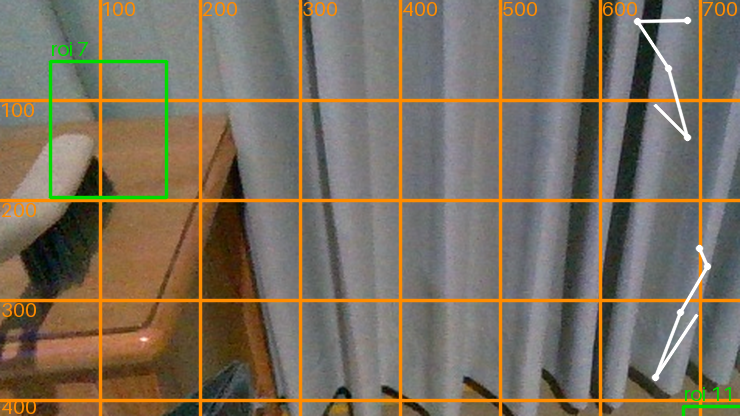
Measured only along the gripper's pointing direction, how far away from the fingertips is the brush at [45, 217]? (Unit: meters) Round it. 0.28
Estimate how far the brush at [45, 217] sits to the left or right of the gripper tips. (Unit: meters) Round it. 0.27 to the left
